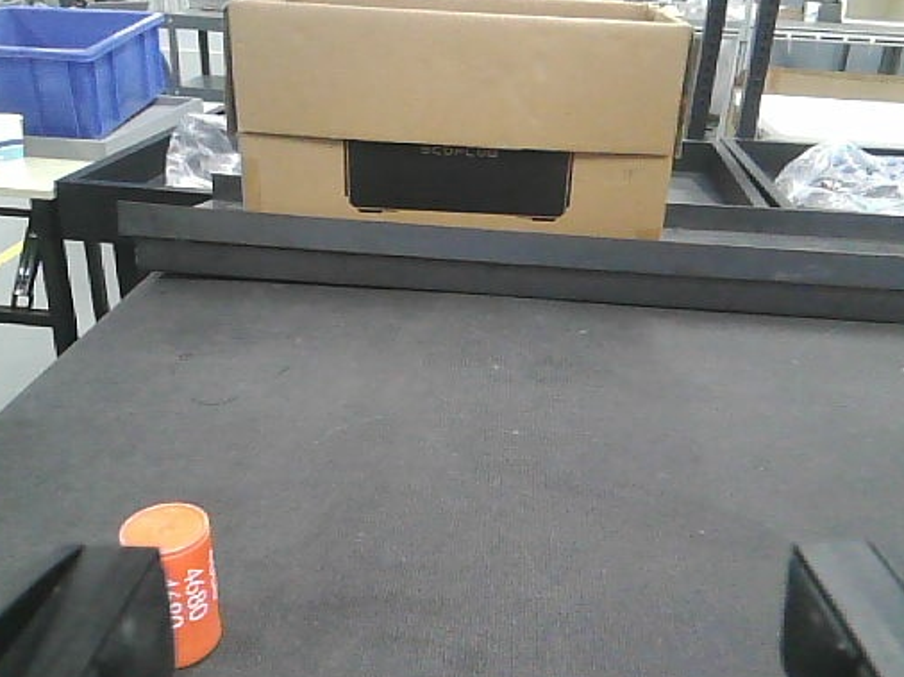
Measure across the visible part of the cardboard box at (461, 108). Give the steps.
Real size ~ 45.8 cm
Opposite edges: (233, 93), (677, 123)
Size in the image = sqrt((677 - 233)**2 + (123 - 93)**2) = 445 px
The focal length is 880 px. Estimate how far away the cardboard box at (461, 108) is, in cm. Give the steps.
Distance = focal length * real size / size in the image = 880 * 45.8 / 445 = 90.6 cm
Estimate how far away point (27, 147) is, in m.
1.588
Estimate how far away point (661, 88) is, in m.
0.890
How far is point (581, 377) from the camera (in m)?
0.792
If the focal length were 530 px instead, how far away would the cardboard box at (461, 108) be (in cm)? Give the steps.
Distance = focal length * real size / size in the image = 530 * 45.8 / 445 = 54.5 cm
